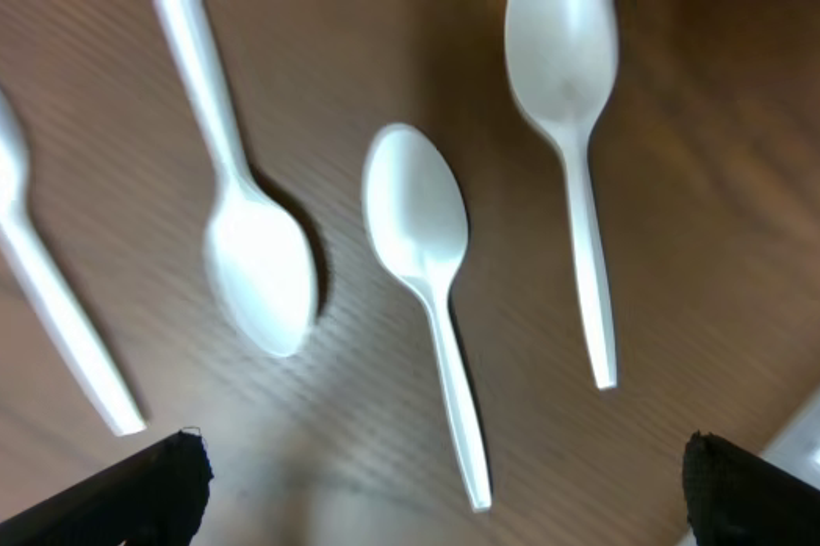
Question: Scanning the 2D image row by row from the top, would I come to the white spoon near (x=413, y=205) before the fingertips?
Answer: Yes.

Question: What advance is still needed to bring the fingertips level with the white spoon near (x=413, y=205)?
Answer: Approximately 0.116 m.

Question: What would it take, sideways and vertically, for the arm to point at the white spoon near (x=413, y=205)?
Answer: Needs 0.010 m to the left and 0.013 m up to point at the white spoon near (x=413, y=205).

